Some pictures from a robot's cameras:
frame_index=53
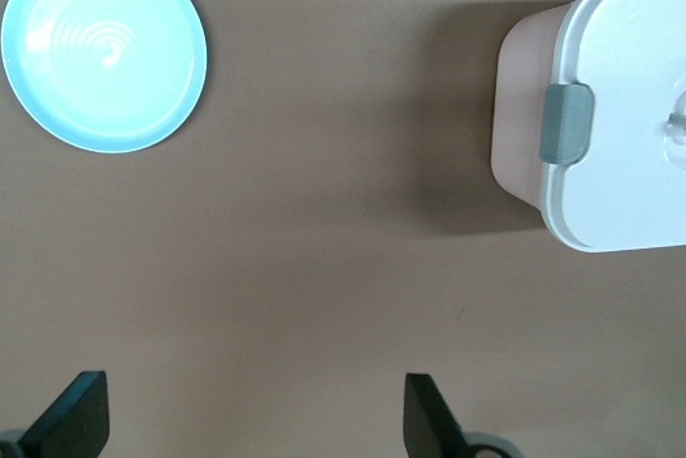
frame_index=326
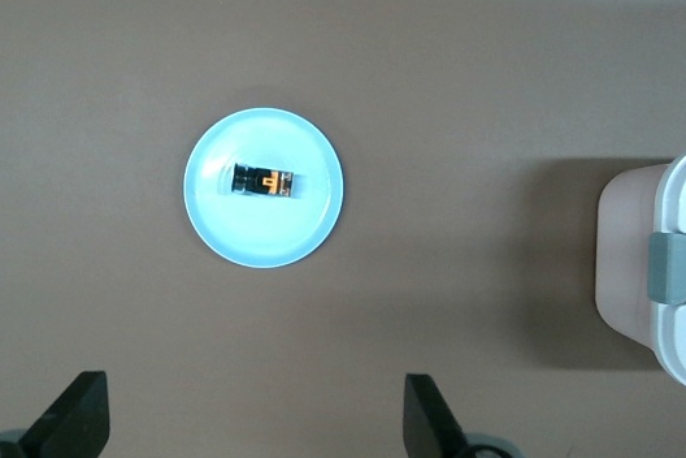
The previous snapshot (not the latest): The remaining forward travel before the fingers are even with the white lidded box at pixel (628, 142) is 267 millimetres.
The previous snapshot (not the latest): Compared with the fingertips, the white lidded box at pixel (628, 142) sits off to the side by 298 millimetres to the right.
